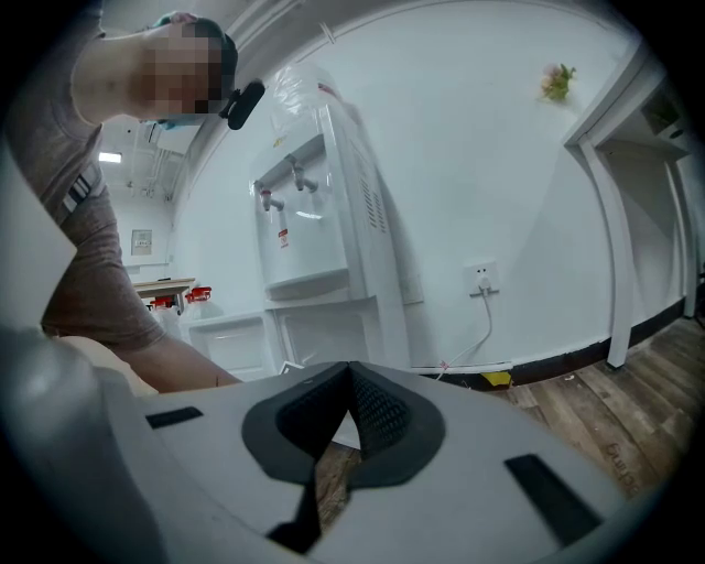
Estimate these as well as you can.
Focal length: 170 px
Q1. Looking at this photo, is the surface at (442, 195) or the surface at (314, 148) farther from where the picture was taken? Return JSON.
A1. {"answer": "surface at (442, 195)"}

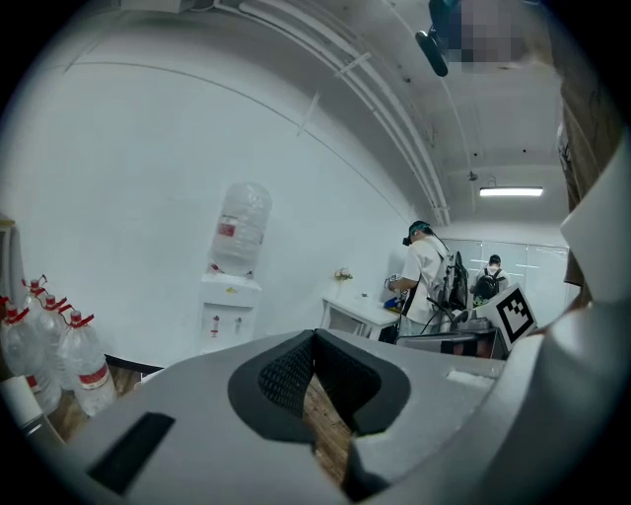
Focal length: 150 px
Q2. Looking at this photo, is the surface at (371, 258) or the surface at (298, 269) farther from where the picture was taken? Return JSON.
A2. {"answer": "surface at (371, 258)"}

